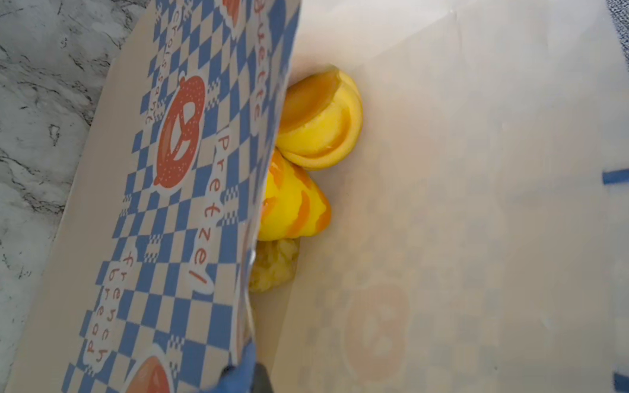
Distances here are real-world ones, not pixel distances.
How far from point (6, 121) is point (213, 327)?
0.25 m

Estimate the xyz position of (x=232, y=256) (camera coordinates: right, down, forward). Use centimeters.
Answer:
(-2.2, 1.5, 10.5)

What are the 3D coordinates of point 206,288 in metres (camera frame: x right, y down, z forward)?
(-0.031, 0.024, 0.111)

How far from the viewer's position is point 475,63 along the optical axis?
253 mm

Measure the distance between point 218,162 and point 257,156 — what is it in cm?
2.5

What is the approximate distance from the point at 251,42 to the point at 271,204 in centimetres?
16.3

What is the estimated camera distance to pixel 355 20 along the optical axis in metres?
0.25

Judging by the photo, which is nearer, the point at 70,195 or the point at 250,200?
the point at 250,200

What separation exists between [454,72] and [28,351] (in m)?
0.31

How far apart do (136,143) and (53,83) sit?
14.6 cm

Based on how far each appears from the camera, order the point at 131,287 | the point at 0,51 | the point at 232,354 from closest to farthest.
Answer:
1. the point at 232,354
2. the point at 131,287
3. the point at 0,51

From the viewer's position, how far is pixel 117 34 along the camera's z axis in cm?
30.8

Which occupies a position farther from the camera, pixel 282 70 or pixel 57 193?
pixel 57 193

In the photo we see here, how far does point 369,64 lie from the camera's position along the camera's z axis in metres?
0.30

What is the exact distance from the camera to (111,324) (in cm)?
15.7

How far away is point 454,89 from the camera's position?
0.866 ft

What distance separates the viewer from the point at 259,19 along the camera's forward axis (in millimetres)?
109

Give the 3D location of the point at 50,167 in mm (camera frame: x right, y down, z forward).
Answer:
(-194, -19, 262)

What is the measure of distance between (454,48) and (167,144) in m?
0.19

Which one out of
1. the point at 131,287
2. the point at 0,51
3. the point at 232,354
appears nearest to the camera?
the point at 232,354

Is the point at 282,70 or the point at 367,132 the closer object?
the point at 282,70

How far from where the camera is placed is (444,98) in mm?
269

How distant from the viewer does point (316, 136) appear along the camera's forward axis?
28.5 centimetres
